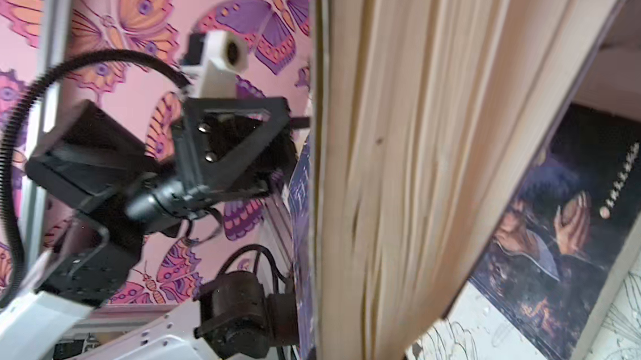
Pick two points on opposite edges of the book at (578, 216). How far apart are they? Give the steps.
Actual size ≈ 14.5 cm
Edges: (520, 331), (629, 119)
Size in pixels = √((629 − 520)² + (331 − 119)²) = 238 px
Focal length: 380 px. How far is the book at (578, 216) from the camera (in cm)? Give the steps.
Distance from the camera = focal length × actual size ÷ size in pixels = 380 × 14.5 ÷ 238 = 23.2 cm
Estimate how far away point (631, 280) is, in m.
0.221
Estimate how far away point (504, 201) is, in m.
0.083
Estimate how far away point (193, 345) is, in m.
0.430
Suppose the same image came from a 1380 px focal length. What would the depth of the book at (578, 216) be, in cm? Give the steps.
Distance from the camera = focal length × actual size ÷ size in pixels = 1380 × 14.5 ÷ 238 = 84.1 cm
